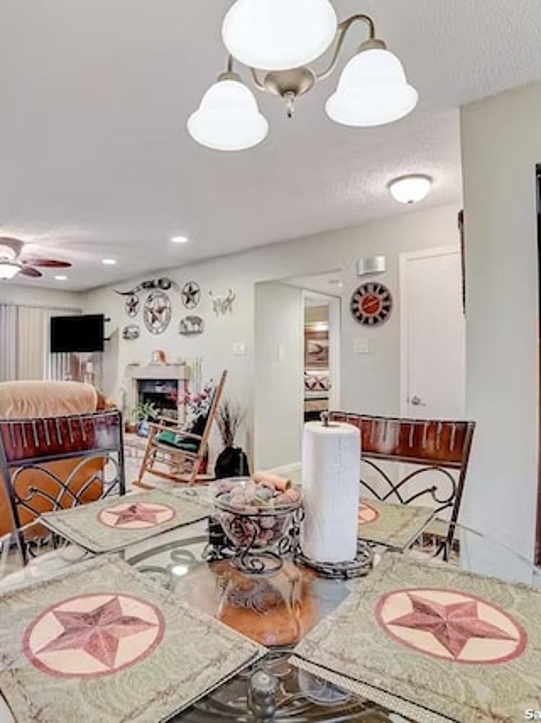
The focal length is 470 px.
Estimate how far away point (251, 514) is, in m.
1.052
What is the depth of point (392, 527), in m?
1.379
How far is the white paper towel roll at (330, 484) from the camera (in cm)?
105.7
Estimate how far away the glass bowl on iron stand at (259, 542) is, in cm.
105.8
